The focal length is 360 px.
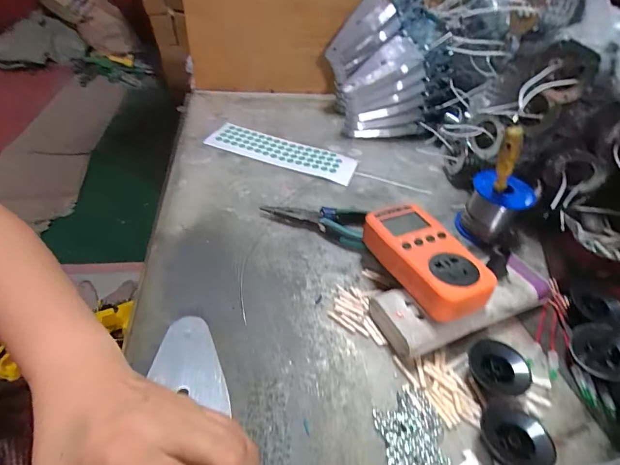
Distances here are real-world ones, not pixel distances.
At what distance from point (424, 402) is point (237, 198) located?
0.997ft

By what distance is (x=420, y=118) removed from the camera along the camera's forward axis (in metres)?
0.59

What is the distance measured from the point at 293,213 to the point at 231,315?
0.470 feet

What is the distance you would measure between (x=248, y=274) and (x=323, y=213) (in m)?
0.11

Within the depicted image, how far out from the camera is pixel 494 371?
0.30m

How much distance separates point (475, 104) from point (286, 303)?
0.39 metres

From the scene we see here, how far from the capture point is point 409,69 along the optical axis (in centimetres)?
51.2

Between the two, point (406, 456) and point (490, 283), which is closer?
point (406, 456)

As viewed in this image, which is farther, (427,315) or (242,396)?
(427,315)

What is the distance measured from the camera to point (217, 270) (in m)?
0.37

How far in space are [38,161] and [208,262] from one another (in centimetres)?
174.1

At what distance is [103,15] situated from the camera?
2.24 meters

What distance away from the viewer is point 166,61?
2.09 metres

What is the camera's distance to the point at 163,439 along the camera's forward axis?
19.3 centimetres

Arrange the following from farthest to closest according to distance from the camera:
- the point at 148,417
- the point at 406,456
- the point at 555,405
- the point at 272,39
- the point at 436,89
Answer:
the point at 272,39 > the point at 436,89 > the point at 555,405 > the point at 406,456 > the point at 148,417

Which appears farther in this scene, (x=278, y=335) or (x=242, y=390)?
(x=278, y=335)

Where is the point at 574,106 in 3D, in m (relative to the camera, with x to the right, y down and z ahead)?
(0.284, -0.135, 0.390)

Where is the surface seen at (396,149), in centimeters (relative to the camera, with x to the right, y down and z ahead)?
(13.6, -13.0, 56.6)

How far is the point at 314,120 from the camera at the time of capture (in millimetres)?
617

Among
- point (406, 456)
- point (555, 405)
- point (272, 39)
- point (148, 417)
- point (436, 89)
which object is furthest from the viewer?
point (272, 39)

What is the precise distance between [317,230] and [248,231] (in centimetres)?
8.0

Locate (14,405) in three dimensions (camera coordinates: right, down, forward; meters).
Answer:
(-0.296, 0.173, 0.362)

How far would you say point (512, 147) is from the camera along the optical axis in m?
0.35
